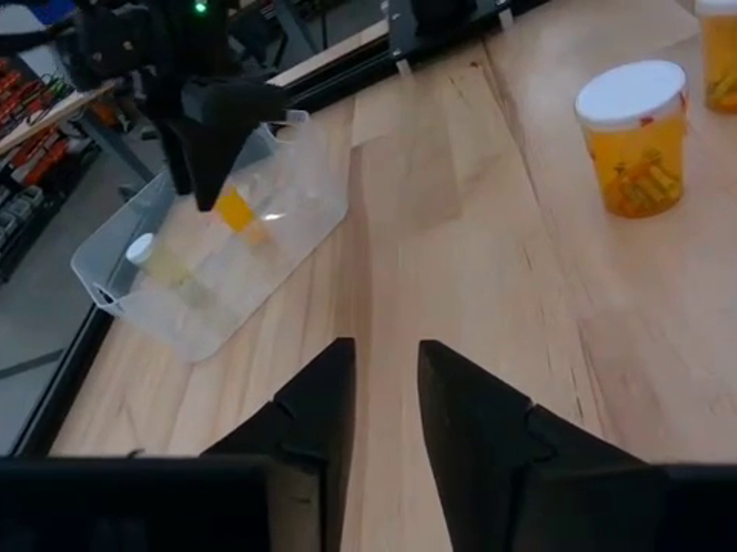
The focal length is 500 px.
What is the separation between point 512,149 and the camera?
0.362 m

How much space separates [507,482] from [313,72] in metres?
0.622

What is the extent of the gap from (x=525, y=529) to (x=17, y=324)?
3496 mm

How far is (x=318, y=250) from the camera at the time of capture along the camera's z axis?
38.8 centimetres

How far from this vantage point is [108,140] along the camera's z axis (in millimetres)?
2705

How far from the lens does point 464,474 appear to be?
7.7cm

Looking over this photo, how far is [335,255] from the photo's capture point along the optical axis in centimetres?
37.3

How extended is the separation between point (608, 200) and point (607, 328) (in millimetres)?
78

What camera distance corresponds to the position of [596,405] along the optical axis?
8.52 inches

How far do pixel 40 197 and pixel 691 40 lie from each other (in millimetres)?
4548

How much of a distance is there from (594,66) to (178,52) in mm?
300

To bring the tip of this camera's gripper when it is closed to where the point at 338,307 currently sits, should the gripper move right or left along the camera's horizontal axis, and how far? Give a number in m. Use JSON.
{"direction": "left", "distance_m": 0.026}

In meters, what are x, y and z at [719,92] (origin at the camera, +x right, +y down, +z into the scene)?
(0.199, -0.104, 0.288)

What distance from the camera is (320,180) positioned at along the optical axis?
38.0 cm

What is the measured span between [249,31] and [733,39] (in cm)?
345.6

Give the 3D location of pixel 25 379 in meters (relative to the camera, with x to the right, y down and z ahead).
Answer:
(-1.677, 0.506, 2.341)

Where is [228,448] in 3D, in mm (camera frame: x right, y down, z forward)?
(-17, 21, 61)

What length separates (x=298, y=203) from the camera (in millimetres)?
372

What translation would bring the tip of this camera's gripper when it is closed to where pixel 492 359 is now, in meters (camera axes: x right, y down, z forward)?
(0.057, 0.022, 0.145)

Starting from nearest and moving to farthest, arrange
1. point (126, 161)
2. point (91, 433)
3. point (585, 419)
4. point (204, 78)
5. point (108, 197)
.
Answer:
point (585, 419) < point (204, 78) < point (91, 433) < point (126, 161) < point (108, 197)

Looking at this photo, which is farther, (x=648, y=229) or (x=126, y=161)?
(x=126, y=161)

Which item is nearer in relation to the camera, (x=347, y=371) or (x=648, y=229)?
(x=347, y=371)

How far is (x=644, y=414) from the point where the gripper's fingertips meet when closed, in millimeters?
148

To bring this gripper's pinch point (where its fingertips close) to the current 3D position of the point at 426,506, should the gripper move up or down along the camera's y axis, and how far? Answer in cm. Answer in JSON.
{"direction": "down", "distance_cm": 8.2}

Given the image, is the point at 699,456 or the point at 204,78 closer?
the point at 699,456

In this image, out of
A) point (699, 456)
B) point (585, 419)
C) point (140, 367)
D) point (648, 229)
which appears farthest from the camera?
point (140, 367)

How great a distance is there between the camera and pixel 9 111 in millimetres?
3825
